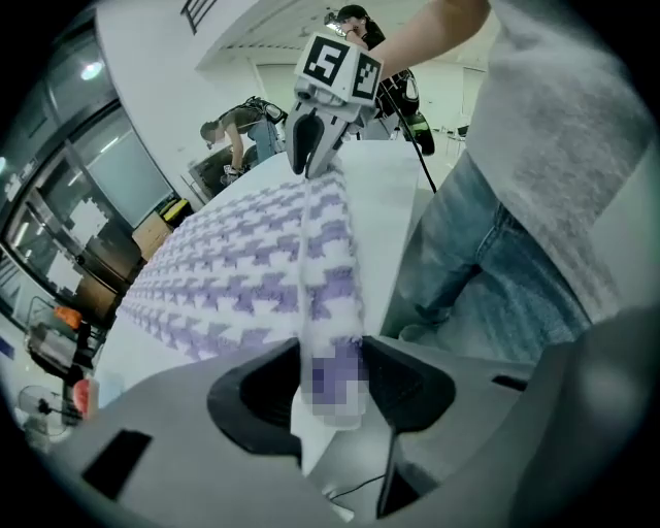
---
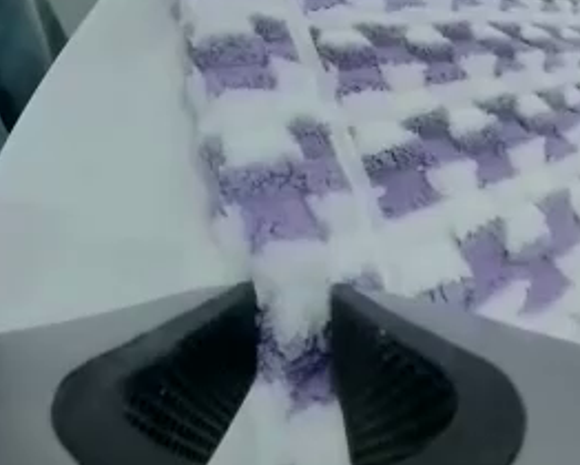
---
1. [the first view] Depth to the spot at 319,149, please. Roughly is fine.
7 inches.
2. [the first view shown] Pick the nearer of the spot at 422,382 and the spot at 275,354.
The spot at 422,382.
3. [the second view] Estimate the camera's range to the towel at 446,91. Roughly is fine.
6 inches.
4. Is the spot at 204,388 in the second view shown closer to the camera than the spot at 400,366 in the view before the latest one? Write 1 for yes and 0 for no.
0
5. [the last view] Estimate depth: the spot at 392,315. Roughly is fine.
4 inches.
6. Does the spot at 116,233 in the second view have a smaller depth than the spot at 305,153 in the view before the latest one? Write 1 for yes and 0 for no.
1
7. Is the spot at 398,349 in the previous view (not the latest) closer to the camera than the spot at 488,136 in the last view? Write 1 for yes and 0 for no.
1
